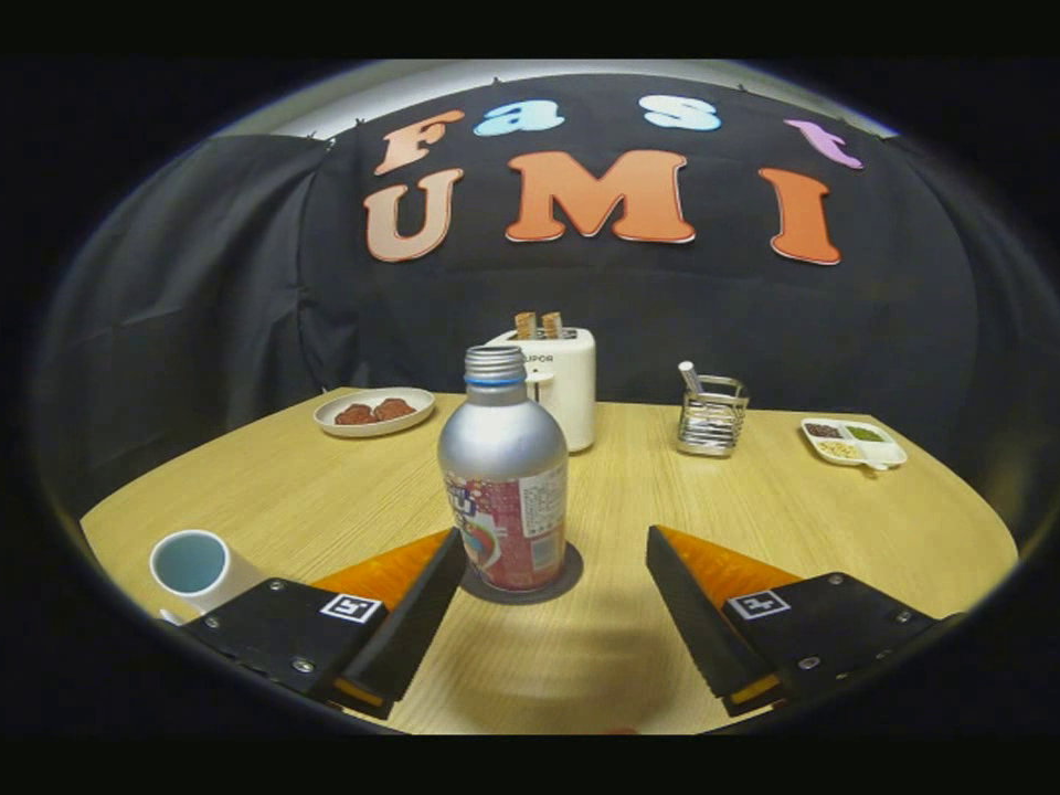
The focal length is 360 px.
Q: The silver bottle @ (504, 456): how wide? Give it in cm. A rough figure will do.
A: 7
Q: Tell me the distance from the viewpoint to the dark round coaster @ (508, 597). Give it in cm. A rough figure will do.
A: 21
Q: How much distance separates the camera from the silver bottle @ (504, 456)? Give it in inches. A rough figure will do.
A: 7
